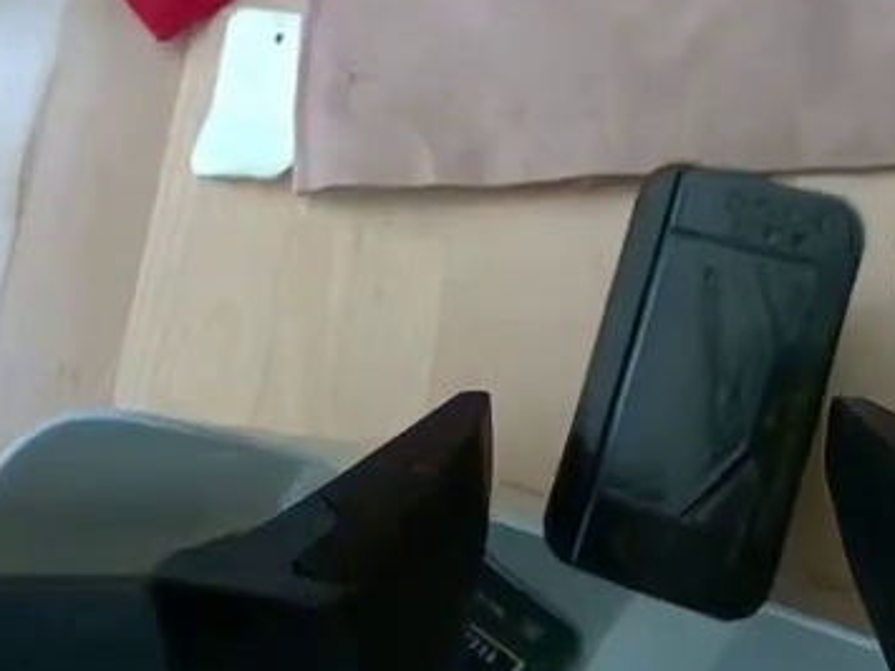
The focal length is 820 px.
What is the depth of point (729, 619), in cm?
10.5
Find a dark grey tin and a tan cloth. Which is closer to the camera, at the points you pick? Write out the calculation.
Dark grey tin: pixel (707, 392), depth ~ 10.8 cm
Tan cloth: pixel (765, 6), depth ~ 19.3 cm
Depths: 10.8 < 19.3
Closer to the camera: dark grey tin
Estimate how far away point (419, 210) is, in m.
0.215
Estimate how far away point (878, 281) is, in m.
0.184
